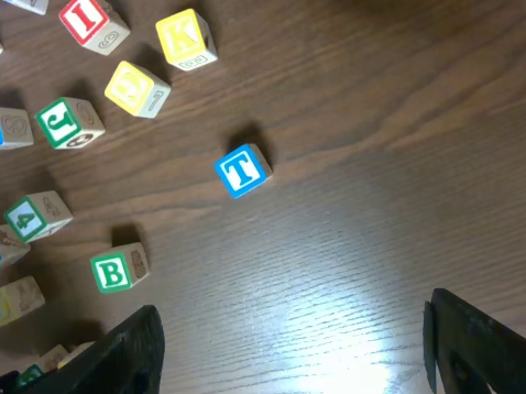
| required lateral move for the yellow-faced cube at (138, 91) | Left. |
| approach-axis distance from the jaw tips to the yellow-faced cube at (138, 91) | 7.7 inches. |
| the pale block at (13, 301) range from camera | 11.9 inches. |
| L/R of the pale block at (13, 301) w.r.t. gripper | Left. |
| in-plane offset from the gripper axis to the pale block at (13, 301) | Left 9.2 inches / down 5.4 inches. |
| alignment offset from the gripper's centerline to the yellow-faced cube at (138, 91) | Left 4.3 inches / up 1.3 inches. |
